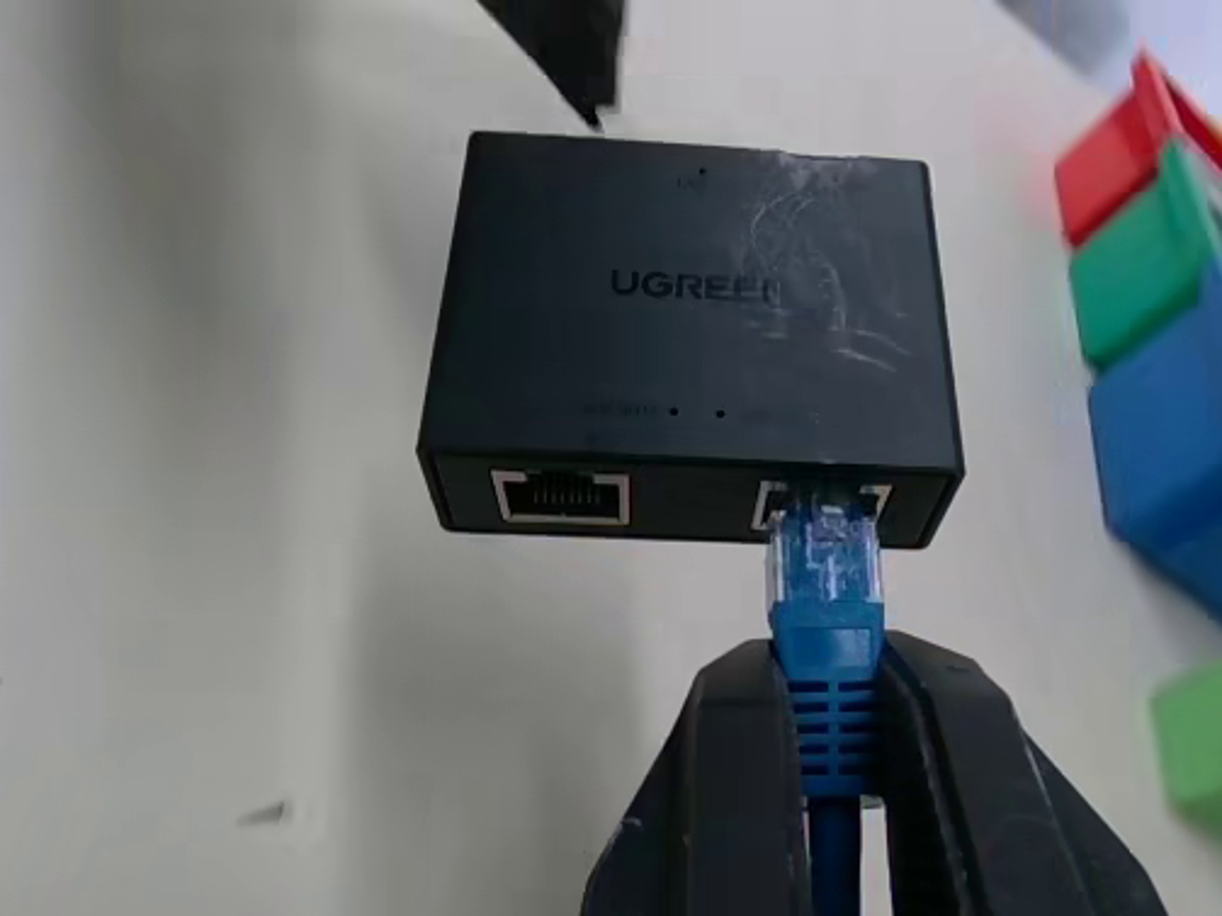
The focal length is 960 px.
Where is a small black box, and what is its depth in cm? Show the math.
Position in the image: (688, 331)
Edge pixels: (437, 331), (947, 349)
Size in pixels = √((947 - 437)² + (349 - 331)²) = 510 px
Actual size ≈ 5.8 cm
Distance = focal length × actual size / size in pixels = 960 × 5.8 / 510 = 10.9 cm
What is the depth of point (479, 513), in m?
0.11
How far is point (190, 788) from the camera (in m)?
0.15
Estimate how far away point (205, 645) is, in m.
0.16
